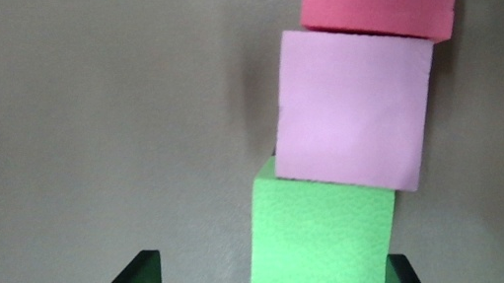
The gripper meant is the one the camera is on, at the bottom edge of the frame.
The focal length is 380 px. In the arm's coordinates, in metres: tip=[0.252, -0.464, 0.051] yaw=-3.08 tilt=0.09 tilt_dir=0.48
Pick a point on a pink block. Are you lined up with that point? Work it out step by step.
Pink block: pixel (350, 107)
Going straight down, the gripper lands at: (274, 271)
Gap right in the picture ≈ 0.033 m
Gap up in the picture ≈ 0.070 m
Picture right, in the arm's axes = (cos(yaw), sin(yaw)) = (cos(-3.08), sin(-3.08)) = (-0.998, -0.062)
Picture up, in the arm's axes = (-sin(yaw), cos(yaw)) = (0.062, -0.998)
Move = gap right · picture right + gap up · picture up = 0.033 · (-0.998, -0.062) + 0.070 · (0.062, -0.998) = (-0.029, -0.072) m
New position = tip + move = (0.252, -0.464) + (-0.029, -0.072) = (0.223, -0.536) m
Distance to move = √((-0.029)² + (-0.072)²) = 0.078 m
Lined up (within 0.02 m)? 0.078 ≥ 0.02, so no
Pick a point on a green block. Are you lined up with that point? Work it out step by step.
Green block: pixel (321, 248)
Going straight down, the gripper lands at: (274, 271)
Gap right in the picture ≈ 0.021 m
Gap up in the picture ≈ 0.010 m
Picture right, in the arm's axes = (cos(yaw), sin(yaw)) = (cos(-3.08), sin(-3.08)) = (-0.998, -0.062)
Picture up, in the arm's axes = (-sin(yaw), cos(yaw)) = (0.062, -0.998)
Move = gap right · picture right + gap up · picture up = 0.021 · (-0.998, -0.062) + 0.010 · (0.062, -0.998) = (-0.020, -0.011) m
New position = tip + move = (0.252, -0.464) + (-0.020, -0.011) = (0.232, -0.475) m
Distance to move = √((-0.020)² + (-0.011)²) = 0.023 m
Lined up (within 0.02 m)? 0.023 ≥ 0.02, so no
